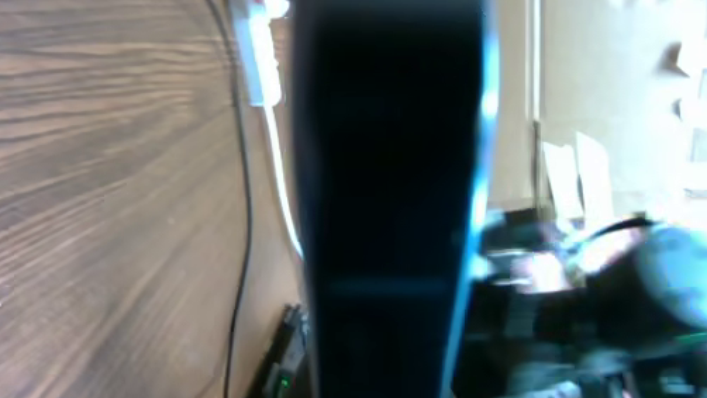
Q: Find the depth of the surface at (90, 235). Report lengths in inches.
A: 11.6 inches.
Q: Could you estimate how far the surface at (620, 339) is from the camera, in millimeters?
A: 257 millimeters.
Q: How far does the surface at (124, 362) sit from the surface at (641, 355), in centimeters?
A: 32.9 centimeters.
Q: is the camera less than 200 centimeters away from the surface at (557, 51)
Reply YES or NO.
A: YES.
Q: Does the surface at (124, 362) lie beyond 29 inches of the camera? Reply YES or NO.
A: NO.
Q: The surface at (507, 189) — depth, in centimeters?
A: 99.1 centimeters.
